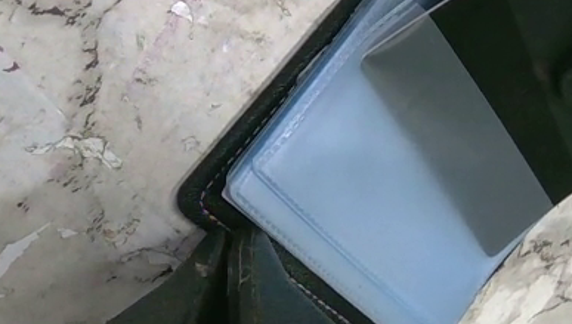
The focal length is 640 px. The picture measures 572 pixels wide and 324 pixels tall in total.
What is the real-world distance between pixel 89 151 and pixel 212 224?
0.112 feet

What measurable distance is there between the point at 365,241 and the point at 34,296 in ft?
0.264

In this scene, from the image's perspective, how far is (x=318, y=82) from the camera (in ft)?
0.482

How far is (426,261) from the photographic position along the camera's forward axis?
177 mm

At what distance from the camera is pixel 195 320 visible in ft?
0.303

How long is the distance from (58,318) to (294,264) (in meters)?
0.056

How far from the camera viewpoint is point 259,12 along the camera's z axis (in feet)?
0.449

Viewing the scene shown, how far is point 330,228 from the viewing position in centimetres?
15.8

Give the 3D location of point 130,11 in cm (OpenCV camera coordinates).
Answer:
(-3.0, -2.9, 12.3)

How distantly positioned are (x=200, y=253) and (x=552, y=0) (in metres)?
0.098

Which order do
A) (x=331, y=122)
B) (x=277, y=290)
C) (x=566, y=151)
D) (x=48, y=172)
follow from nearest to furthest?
(x=277, y=290)
(x=48, y=172)
(x=331, y=122)
(x=566, y=151)

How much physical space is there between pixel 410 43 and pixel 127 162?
0.228 ft

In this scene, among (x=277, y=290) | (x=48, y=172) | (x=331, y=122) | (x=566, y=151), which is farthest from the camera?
(x=566, y=151)

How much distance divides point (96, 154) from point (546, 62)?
108 millimetres

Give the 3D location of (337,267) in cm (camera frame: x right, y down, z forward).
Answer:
(1.3, 2.6, 16.3)

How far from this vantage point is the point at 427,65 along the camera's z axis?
15.3 centimetres

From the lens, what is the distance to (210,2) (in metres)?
0.131

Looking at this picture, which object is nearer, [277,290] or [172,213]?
[277,290]

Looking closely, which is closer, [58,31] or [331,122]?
[58,31]

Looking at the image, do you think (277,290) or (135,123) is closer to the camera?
(277,290)

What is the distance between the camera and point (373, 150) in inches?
6.24

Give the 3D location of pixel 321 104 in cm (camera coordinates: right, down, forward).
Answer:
(0.8, -1.3, 14.9)

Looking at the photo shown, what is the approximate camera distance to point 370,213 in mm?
163
